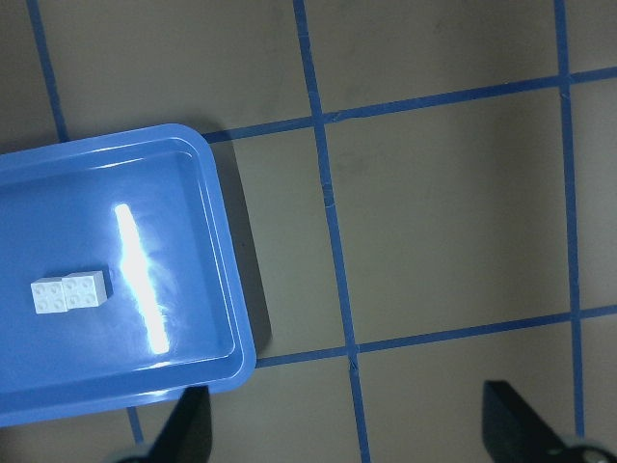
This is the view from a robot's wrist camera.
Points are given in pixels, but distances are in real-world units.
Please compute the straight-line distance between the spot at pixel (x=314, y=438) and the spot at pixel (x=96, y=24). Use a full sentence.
The direct distance between the spot at pixel (x=314, y=438) and the spot at pixel (x=96, y=24) works out to 47.4 centimetres.
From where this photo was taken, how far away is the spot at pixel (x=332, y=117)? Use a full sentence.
The z-distance from the camera to the spot at pixel (x=332, y=117) is 43.1 centimetres.
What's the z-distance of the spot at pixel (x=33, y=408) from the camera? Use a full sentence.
The depth of the spot at pixel (x=33, y=408) is 45.7 centimetres.
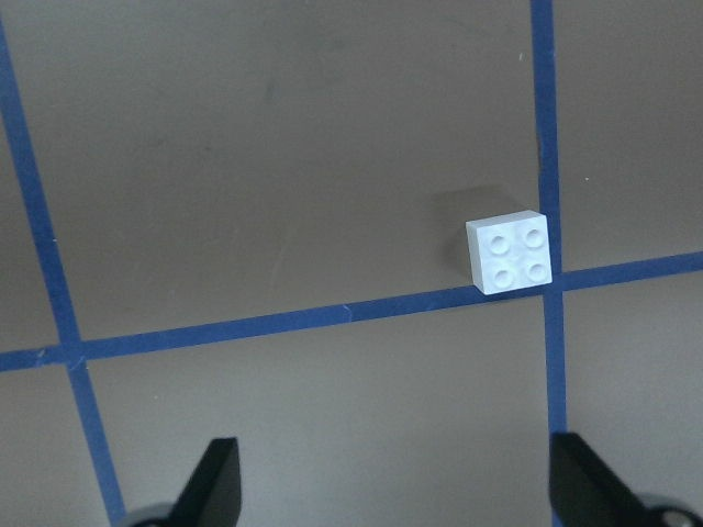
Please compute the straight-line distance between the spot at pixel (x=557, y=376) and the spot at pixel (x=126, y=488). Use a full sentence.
The direct distance between the spot at pixel (x=557, y=376) and the spot at pixel (x=126, y=488) works out to 23.1 centimetres.
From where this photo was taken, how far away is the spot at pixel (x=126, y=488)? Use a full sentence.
The z-distance from the camera to the spot at pixel (x=126, y=488) is 26.6 centimetres.
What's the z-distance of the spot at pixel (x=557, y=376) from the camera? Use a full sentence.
The depth of the spot at pixel (x=557, y=376) is 26.4 centimetres.
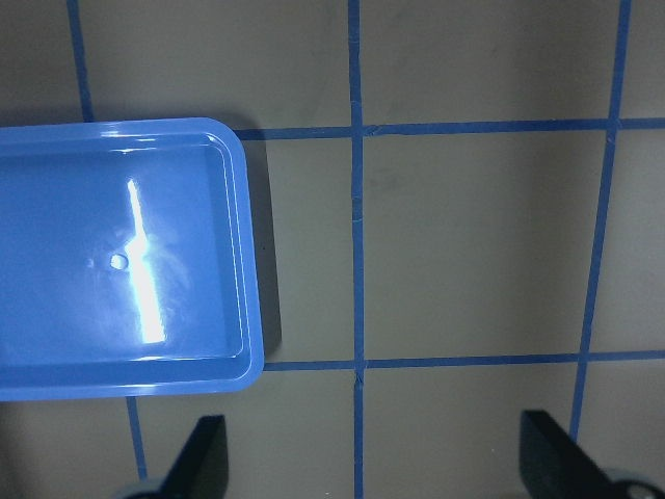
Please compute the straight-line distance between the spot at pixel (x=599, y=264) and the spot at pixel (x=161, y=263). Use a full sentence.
The direct distance between the spot at pixel (x=599, y=264) and the spot at pixel (x=161, y=263) works out to 43.6 centimetres.
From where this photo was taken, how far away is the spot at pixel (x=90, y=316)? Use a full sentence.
The z-distance from the camera to the spot at pixel (x=90, y=316) is 49.4 centimetres.
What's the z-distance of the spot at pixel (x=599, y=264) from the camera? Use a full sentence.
The depth of the spot at pixel (x=599, y=264) is 48.2 centimetres.
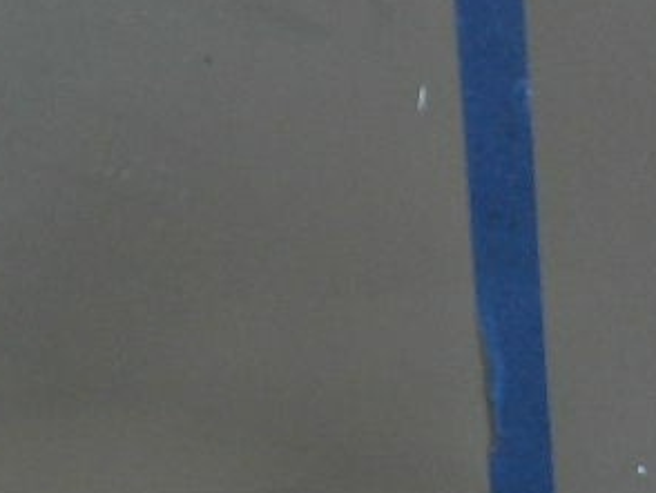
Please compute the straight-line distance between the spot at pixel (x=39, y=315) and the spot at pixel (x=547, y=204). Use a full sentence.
The direct distance between the spot at pixel (x=39, y=315) and the spot at pixel (x=547, y=204) works out to 7.6 centimetres.
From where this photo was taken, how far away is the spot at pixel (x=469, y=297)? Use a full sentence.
The z-distance from the camera to the spot at pixel (x=469, y=297) is 15.5 centimetres.
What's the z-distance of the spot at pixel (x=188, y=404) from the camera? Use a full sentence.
The depth of the spot at pixel (x=188, y=404) is 15.2 centimetres.
